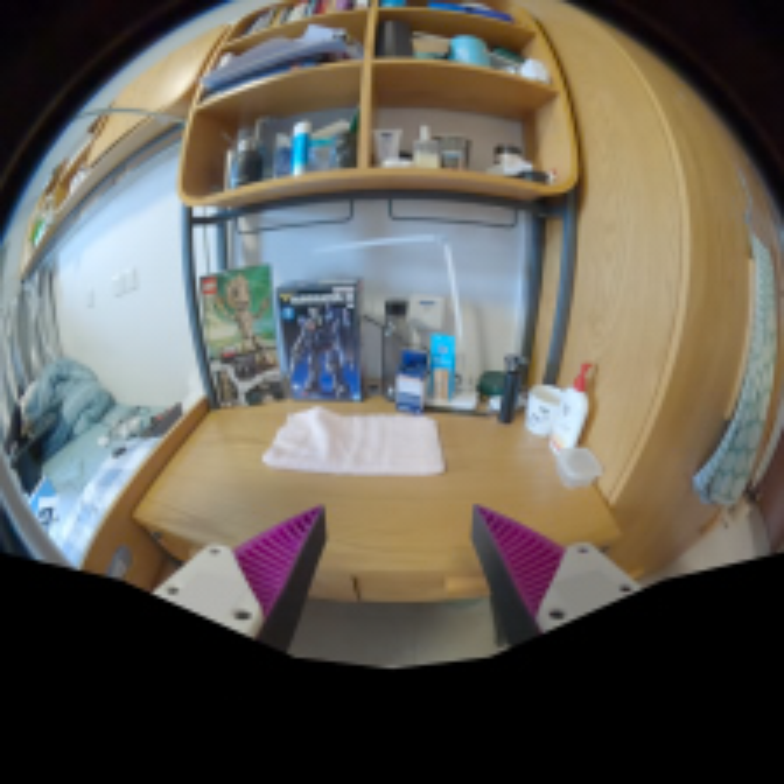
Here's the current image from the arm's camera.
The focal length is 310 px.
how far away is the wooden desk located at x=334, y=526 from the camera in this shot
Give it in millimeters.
about 446 mm

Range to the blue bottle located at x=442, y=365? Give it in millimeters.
about 717 mm

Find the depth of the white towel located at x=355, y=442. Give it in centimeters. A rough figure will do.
about 62 cm

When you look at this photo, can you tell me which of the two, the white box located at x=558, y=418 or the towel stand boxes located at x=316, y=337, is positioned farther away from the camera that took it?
the towel stand boxes

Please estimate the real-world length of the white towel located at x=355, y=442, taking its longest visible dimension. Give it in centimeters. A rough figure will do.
about 35 cm

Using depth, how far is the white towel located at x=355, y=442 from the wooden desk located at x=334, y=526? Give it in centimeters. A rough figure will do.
about 21 cm

